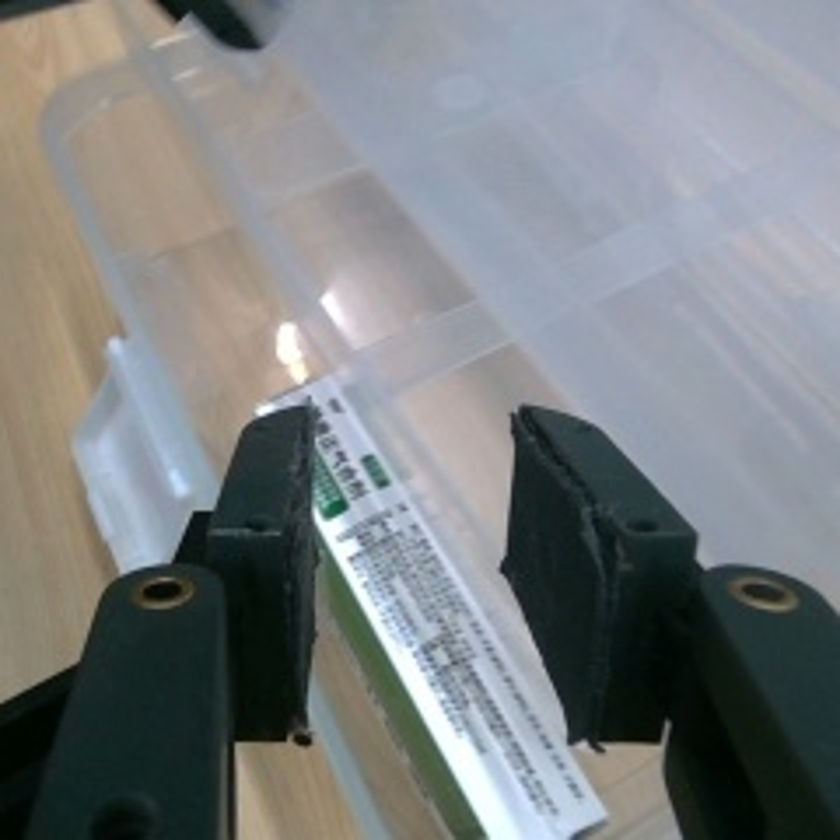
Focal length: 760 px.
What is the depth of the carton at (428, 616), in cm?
20.4
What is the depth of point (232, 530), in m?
0.076
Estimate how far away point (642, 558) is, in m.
0.073
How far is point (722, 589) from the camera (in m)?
0.070
